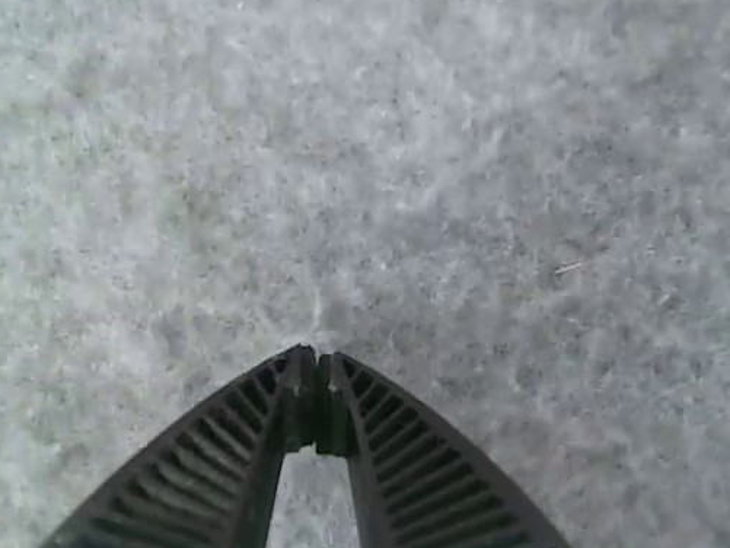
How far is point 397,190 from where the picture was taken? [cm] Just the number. 14.4
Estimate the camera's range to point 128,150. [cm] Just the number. 14.8
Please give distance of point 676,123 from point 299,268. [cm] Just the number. 8.9
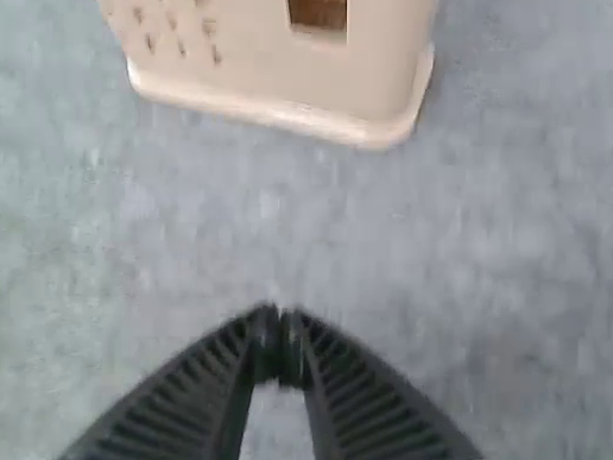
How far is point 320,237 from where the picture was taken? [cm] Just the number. 21.6
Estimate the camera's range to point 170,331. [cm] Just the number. 20.3
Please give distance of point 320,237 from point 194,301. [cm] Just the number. 5.5
